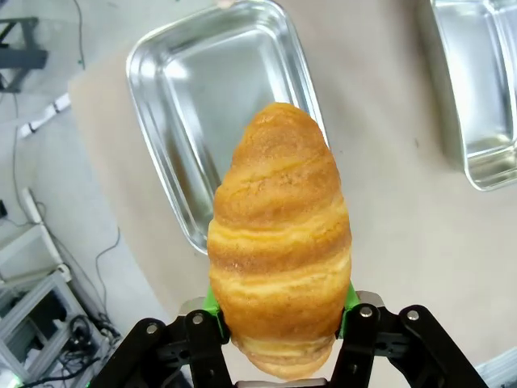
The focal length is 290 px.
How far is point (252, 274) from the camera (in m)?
0.10
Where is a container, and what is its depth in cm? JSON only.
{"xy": [203, 104], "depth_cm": 25.2}
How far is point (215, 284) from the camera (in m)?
0.11
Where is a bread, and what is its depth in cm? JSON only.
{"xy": [279, 243], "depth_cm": 9.7}
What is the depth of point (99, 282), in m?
1.47
